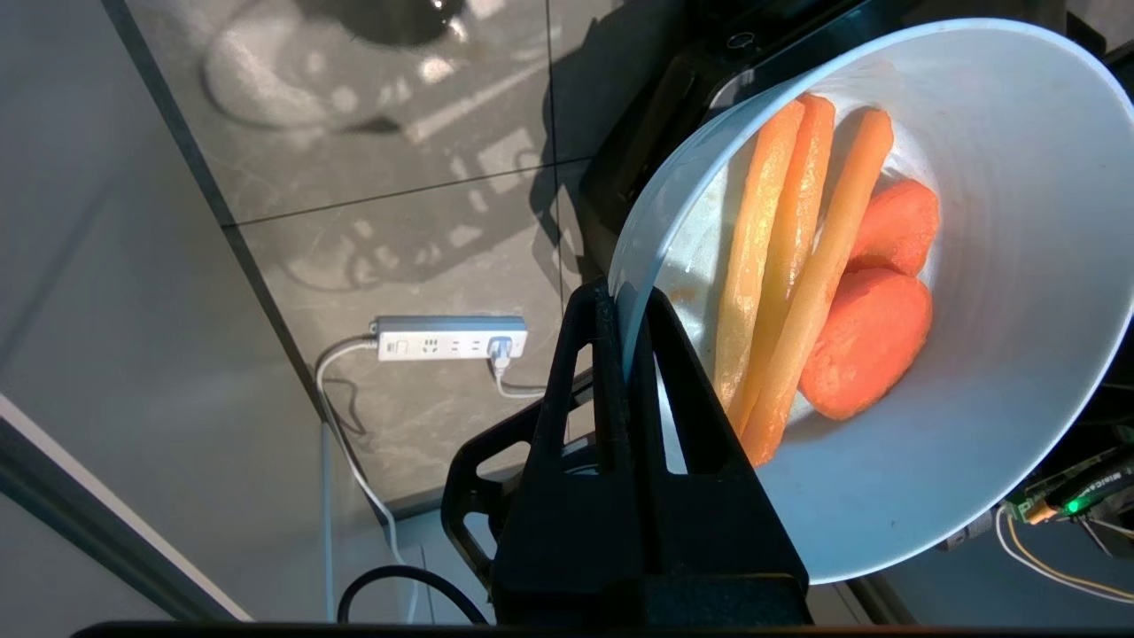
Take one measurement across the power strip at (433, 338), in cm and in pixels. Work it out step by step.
True size: about 21.4 cm
Opposite edges: (376, 338), (525, 338)
Size in pixels = 525 - 376 = 149 px
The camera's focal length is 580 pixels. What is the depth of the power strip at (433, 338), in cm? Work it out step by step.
Distance = focal length * true size / size in pixels = 580 * 21.4 / 149 = 83.3 cm
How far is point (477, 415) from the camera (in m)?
0.99
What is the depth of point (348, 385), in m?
0.86
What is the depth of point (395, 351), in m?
0.80
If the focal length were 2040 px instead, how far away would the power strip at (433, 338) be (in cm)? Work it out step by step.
Distance = focal length * true size / size in pixels = 2040 * 21.4 / 149 = 293.0 cm
